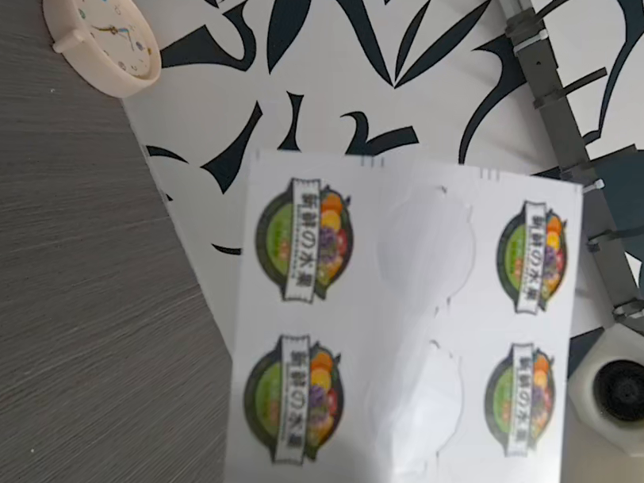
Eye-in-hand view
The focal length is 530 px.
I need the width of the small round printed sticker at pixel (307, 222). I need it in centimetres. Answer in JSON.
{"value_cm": 1.8}
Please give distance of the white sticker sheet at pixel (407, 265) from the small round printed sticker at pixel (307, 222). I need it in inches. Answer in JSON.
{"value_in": 0.8}
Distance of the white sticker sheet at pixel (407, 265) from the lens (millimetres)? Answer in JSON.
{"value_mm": 95}
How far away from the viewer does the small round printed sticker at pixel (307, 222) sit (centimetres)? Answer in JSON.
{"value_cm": 9.5}
